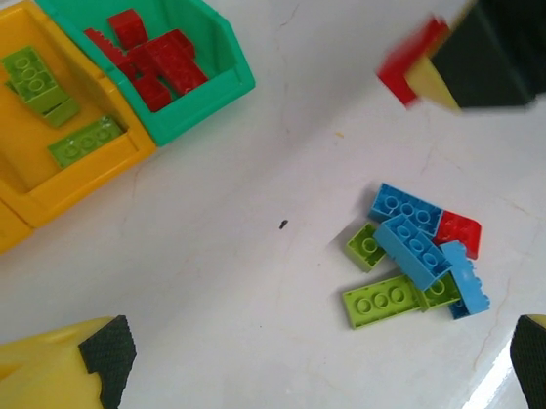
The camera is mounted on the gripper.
Q1. If the gripper needs to retreat from the loose bricks at pixel (420, 253), does it go right or left from the camera's viewpoint?
A1. left

Q2. Sorting detections by x descending, would the loose bricks at pixel (420, 253) come before or after an object sitting exactly at the image centre?
A2. before

